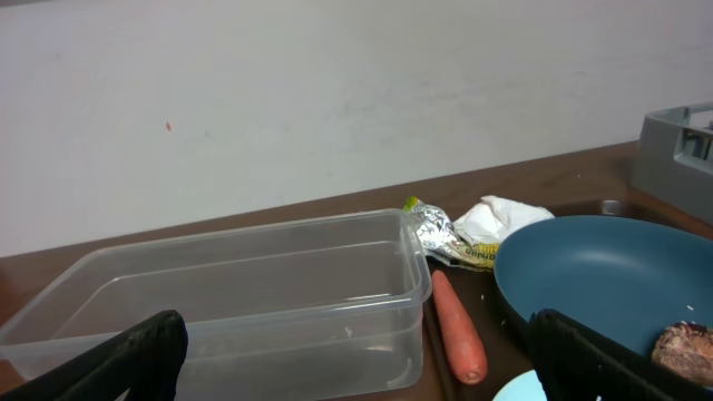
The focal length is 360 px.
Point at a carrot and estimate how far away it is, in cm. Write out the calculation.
Pixel: (461, 340)
Endpoints: (441, 332), (472, 322)
Size in the image = sqrt((472 - 441)**2 + (332 - 322)**2) = 33 px
True size ~ 2.7 cm
Distance from the camera = focal length * true size / size in the image = 360 * 2.7 / 33 = 29.5 cm
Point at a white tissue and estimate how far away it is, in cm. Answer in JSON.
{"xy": [498, 216], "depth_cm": 43.4}
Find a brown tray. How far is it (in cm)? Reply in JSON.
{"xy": [474, 284], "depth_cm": 37.3}
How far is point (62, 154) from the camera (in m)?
0.55
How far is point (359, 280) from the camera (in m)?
0.37
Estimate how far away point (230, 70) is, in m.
0.53
